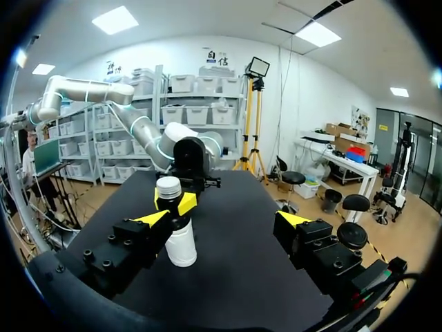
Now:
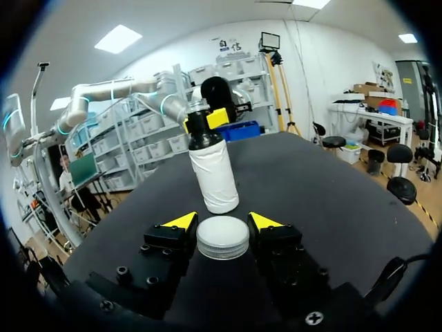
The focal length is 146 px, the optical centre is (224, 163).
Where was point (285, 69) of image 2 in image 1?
[264, 96]
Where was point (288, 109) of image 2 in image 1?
[255, 136]
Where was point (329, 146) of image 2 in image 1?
[287, 182]
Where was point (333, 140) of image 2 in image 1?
[293, 175]
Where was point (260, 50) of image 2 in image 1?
[245, 74]
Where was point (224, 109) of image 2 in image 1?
[193, 195]
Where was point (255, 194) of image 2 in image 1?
[208, 251]
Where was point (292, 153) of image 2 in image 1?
[247, 205]
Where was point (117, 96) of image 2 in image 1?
[91, 100]
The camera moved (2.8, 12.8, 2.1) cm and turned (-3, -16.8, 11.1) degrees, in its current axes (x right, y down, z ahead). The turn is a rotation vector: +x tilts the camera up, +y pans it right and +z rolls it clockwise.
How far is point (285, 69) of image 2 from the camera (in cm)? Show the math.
Same point in image 1: (264, 96)
Lens distortion: too large to triangulate
Depth by eye ≈ 183.8 cm
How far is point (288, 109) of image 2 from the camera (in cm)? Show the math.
Same point in image 1: (255, 136)
Lens distortion: too large to triangulate
Depth by eye ≈ 179.5 cm
